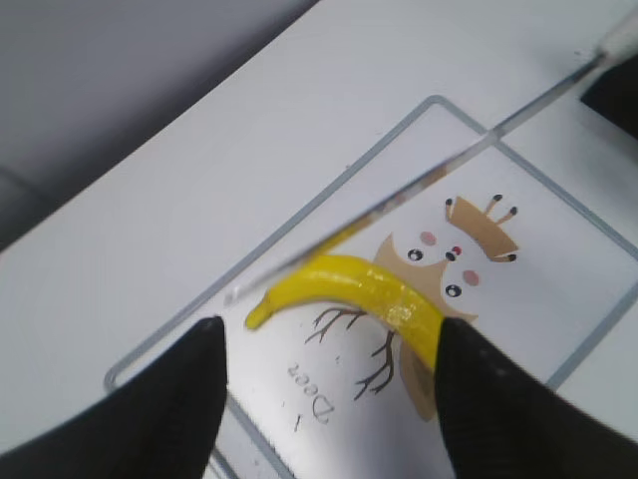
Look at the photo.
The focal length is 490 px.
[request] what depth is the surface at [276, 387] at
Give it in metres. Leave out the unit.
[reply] 0.354
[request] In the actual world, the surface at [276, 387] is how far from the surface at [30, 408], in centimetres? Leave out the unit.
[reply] 18.9
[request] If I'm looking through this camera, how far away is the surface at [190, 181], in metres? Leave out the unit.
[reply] 0.415
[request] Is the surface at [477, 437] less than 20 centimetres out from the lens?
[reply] yes
